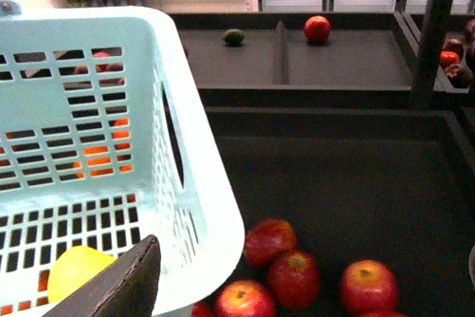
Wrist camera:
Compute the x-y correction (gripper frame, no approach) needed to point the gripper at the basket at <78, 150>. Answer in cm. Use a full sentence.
The in-plane displacement from the gripper axis to the basket at <78, 150> amounts to 21.4 cm left and 10.3 cm down.

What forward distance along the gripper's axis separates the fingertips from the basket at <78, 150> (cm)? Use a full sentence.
To be level with the basket at <78, 150>, the gripper must still advance 25.6 cm.

